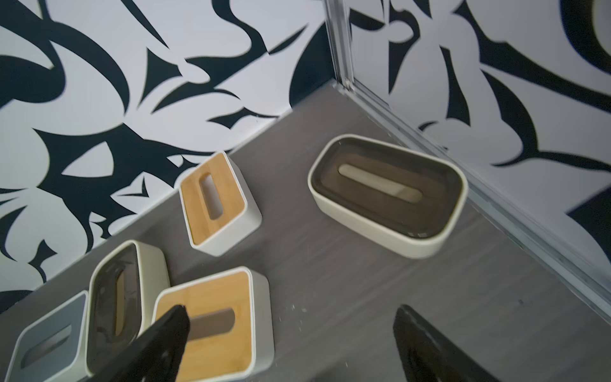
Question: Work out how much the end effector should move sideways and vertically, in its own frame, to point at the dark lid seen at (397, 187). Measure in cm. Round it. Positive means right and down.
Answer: 14, 3

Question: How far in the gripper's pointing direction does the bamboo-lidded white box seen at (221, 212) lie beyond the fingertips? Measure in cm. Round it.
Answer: 27

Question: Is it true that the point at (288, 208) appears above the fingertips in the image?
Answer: yes

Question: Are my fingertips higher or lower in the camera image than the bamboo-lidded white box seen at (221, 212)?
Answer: lower

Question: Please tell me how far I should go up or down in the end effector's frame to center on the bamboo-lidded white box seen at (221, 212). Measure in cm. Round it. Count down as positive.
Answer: 12

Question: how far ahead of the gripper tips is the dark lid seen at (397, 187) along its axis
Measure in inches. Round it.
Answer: 8

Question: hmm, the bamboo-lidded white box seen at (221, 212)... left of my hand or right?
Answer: left

